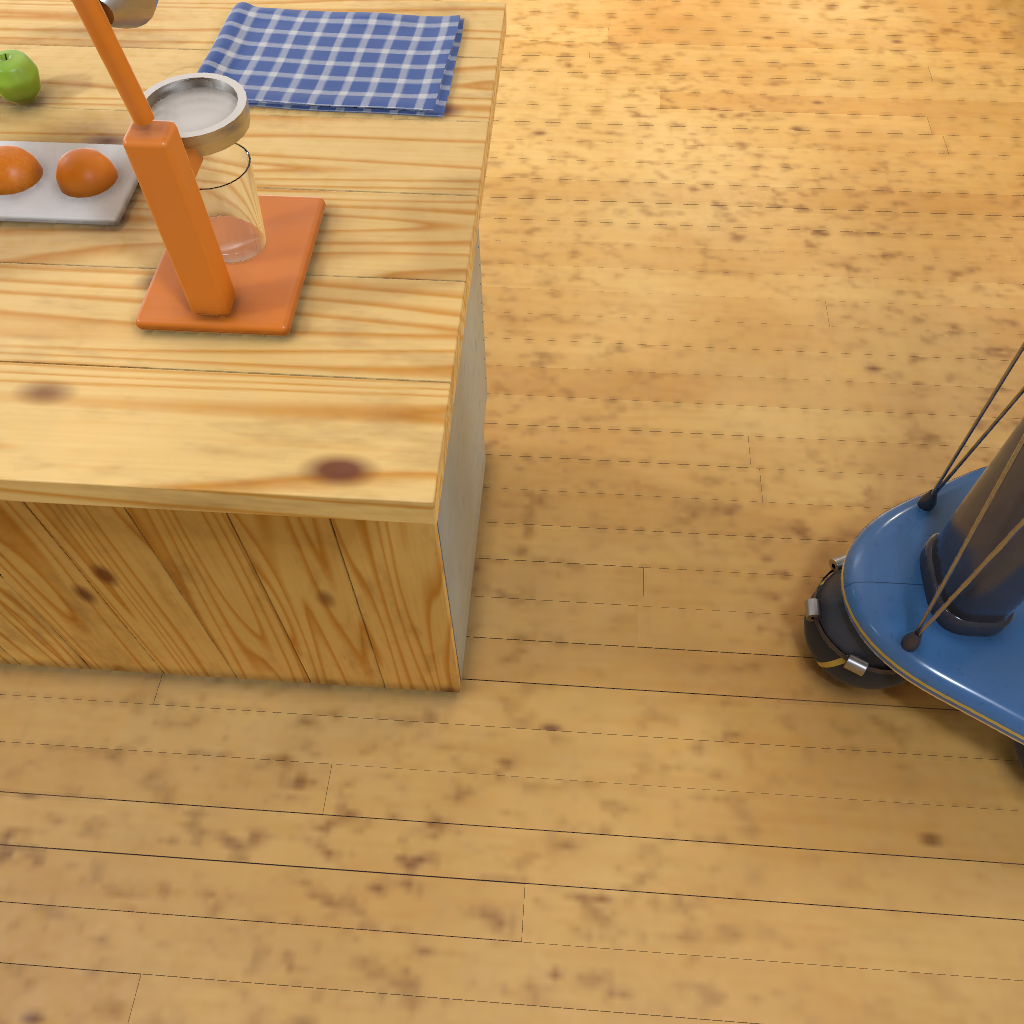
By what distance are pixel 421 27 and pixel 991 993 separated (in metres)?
1.659

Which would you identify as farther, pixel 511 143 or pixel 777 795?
pixel 511 143

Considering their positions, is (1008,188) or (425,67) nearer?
(425,67)

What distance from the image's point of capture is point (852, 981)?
1.404 meters

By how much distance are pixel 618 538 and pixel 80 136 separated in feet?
3.862

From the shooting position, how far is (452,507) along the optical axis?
1.395 metres

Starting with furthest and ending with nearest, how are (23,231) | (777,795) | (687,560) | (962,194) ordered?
1. (962,194)
2. (687,560)
3. (777,795)
4. (23,231)

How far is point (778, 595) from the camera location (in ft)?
5.840

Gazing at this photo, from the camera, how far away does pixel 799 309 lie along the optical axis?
2217 millimetres

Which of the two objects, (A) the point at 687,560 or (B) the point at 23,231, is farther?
(A) the point at 687,560

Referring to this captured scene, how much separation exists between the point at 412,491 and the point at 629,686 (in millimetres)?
980

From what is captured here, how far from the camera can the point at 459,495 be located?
4.873ft

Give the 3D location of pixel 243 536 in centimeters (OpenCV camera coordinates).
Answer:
(-37.3, 3.4, 125.5)

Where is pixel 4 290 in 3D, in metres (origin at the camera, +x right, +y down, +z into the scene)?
(-0.542, -0.237, 0.964)

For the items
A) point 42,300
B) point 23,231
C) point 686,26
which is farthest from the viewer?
point 686,26

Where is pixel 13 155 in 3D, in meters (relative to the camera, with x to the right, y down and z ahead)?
(-0.568, -0.407, 1.029)

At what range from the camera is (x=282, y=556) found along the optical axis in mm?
1294

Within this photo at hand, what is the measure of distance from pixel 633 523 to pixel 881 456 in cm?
57.7

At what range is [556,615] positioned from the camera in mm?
1761

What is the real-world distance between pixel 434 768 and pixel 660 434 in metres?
0.882

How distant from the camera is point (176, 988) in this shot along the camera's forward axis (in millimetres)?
1410

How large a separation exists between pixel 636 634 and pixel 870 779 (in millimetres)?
478

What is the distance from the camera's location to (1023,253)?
2319 mm
